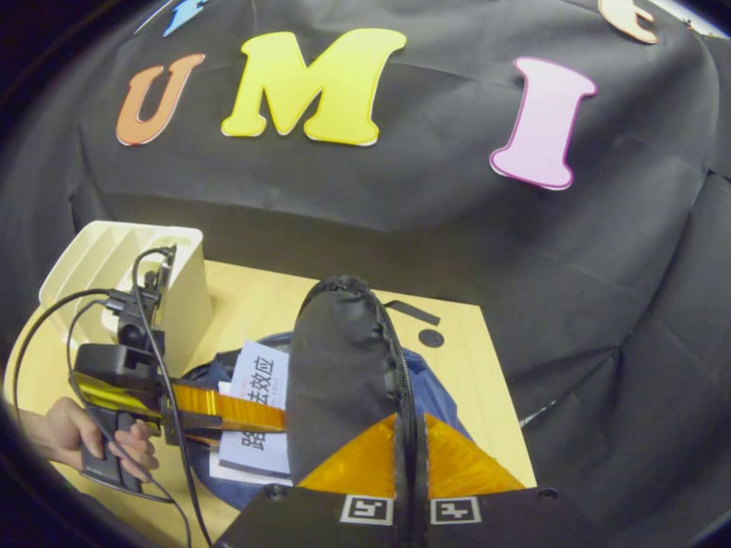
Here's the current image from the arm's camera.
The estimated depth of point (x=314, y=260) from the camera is 70.5 centimeters.
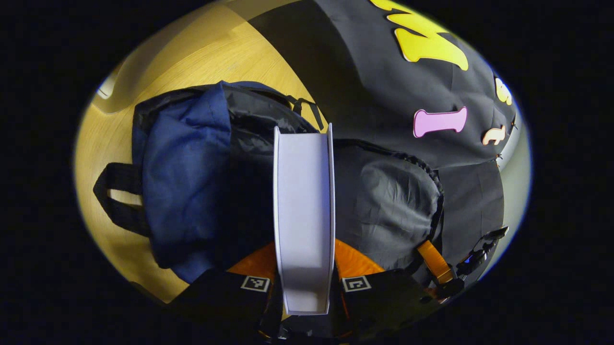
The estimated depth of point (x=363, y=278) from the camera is 6.3 centimeters.
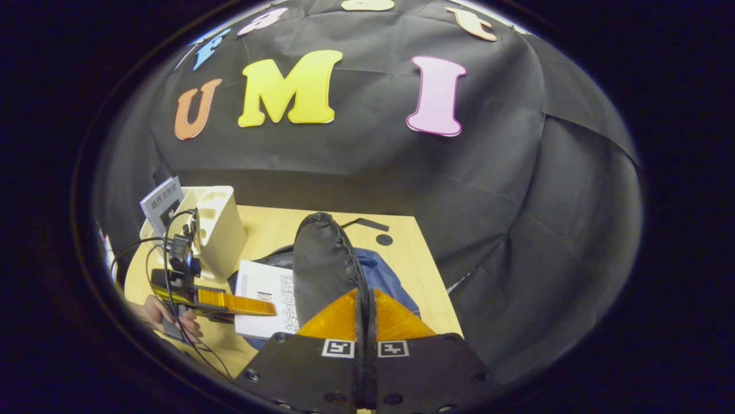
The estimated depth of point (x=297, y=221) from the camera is 66.1 centimeters.
